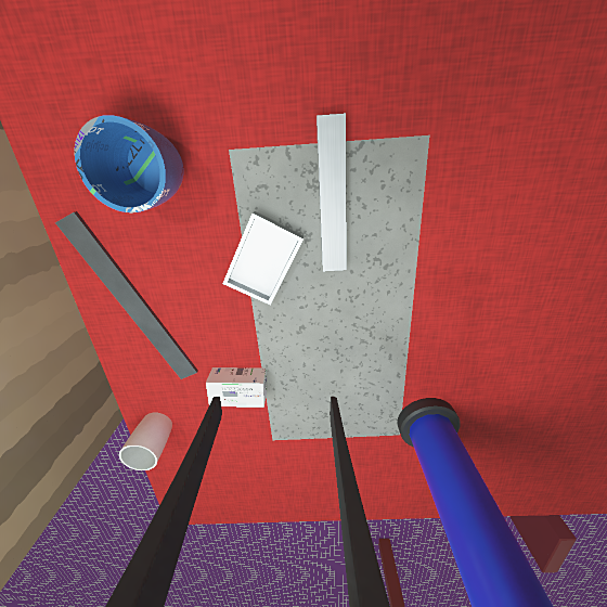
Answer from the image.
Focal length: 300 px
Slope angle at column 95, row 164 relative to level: 88 deg
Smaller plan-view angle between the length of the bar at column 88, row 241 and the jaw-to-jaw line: 64 deg
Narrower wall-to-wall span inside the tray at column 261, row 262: 0.05 m
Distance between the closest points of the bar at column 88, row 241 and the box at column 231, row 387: 0.02 m
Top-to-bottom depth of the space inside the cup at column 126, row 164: 0.06 m
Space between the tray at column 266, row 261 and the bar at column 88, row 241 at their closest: 0.11 m
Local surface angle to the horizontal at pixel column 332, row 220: 0 deg
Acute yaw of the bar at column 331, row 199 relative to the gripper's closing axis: 86 deg
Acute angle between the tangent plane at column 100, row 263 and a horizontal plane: 0 deg
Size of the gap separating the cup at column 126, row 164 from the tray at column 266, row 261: 0.08 m
